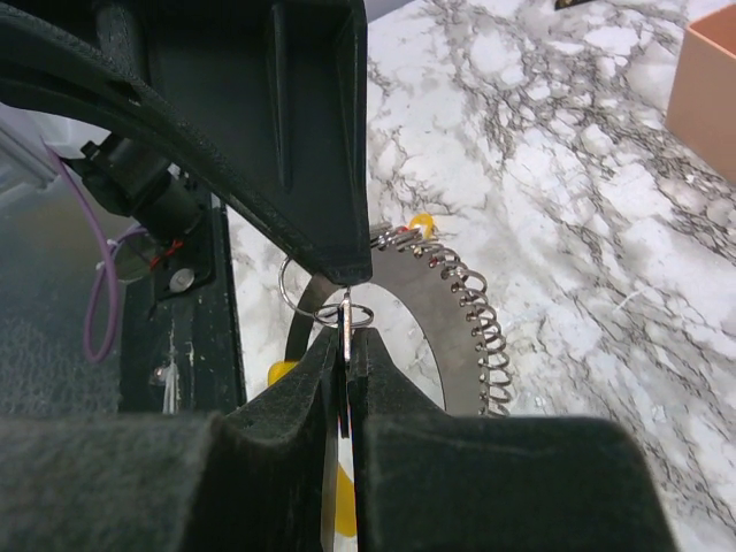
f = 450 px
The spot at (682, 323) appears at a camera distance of 11.7 inches.
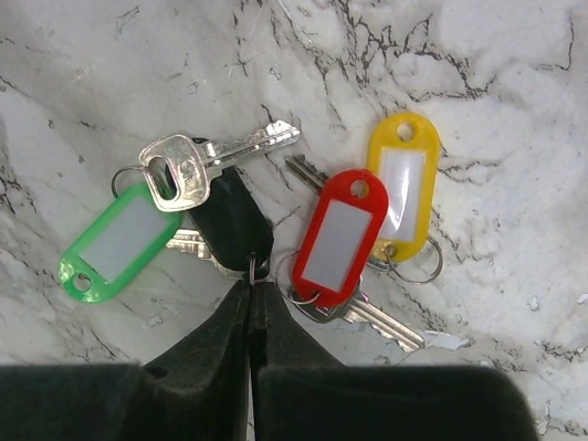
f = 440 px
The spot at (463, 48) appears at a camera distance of 5.6 inches.
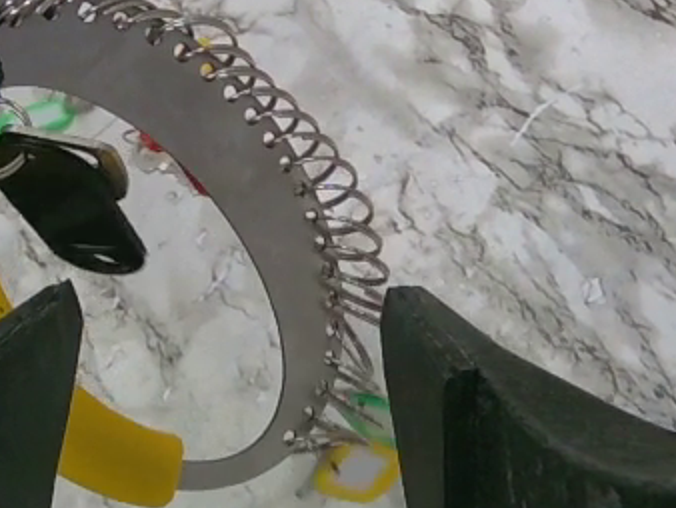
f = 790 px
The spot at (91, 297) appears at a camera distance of 14.8 inches.
